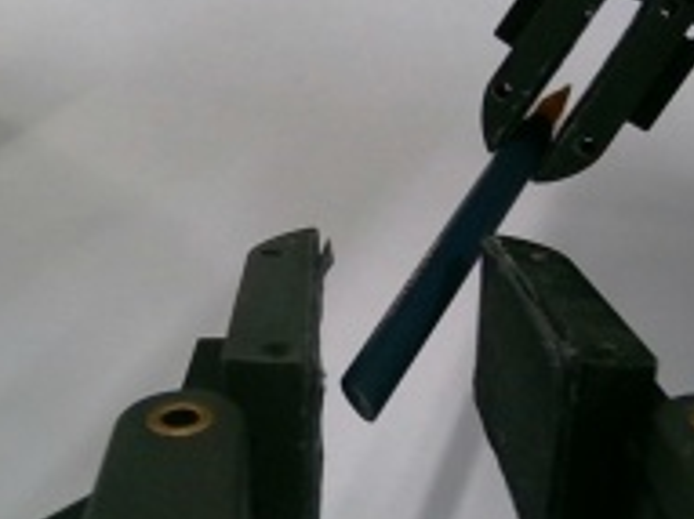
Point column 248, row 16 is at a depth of 12.6 inches.
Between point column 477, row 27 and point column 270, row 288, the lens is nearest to point column 270, row 288.
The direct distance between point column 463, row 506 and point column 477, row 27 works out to 10.2 inches.
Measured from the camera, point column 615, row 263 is 10.5 inches away.
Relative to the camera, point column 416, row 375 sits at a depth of 7.9 inches.
